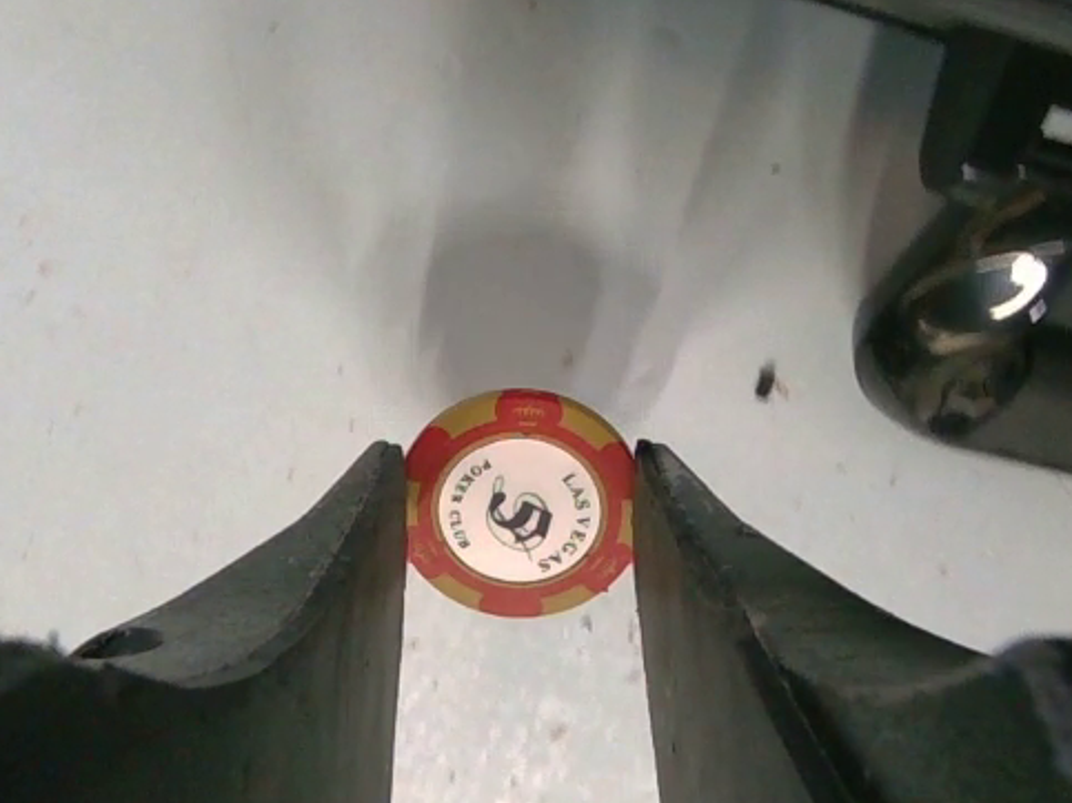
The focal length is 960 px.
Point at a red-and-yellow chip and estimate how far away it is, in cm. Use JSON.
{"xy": [522, 469], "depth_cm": 14.6}
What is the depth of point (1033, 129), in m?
0.109
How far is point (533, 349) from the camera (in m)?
0.164
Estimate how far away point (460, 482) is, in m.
0.147
